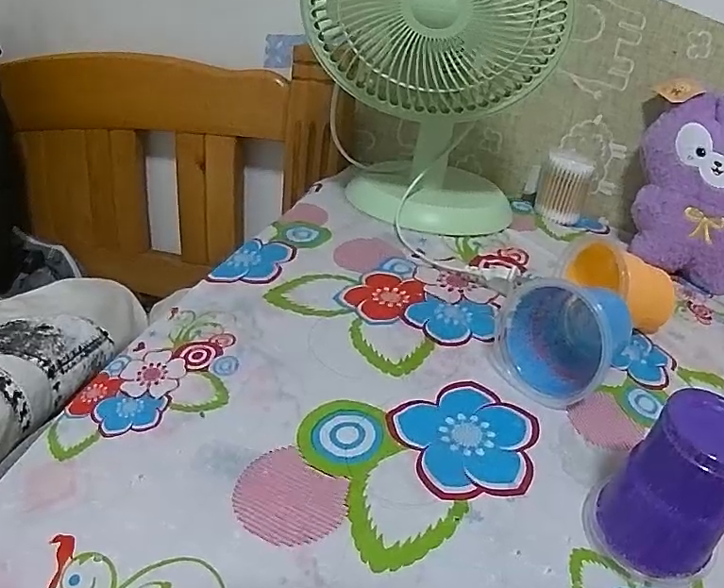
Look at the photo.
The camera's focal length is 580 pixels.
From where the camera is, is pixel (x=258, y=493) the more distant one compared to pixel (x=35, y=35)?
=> Nope
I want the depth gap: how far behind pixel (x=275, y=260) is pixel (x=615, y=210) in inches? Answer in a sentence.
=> It's 6.8 in deeper.
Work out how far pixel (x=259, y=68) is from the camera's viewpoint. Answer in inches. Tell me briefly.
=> Approximately 27.5 in.
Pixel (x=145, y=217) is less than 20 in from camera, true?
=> Nope
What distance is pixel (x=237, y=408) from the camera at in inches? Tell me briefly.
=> 12.5 in, roughly.
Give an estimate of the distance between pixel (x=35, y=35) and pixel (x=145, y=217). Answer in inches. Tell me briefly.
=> Approximately 14.7 in.
